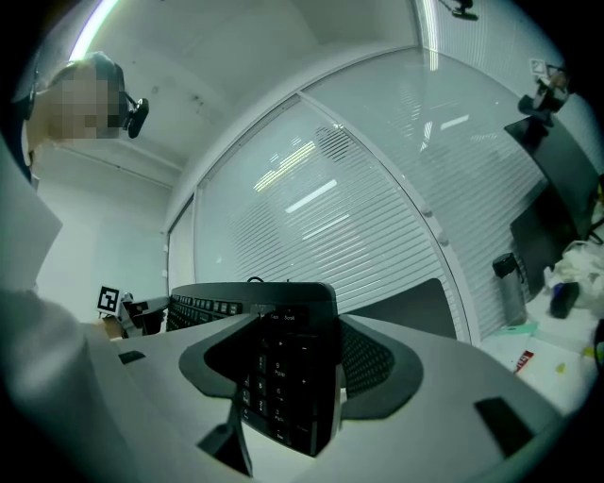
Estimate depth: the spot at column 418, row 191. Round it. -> 34 cm
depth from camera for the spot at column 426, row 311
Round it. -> 26 cm
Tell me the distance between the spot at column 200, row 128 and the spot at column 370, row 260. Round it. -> 246 cm
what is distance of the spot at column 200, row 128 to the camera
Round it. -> 139 cm
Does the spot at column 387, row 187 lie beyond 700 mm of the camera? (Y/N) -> N
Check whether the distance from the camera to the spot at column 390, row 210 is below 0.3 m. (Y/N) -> N
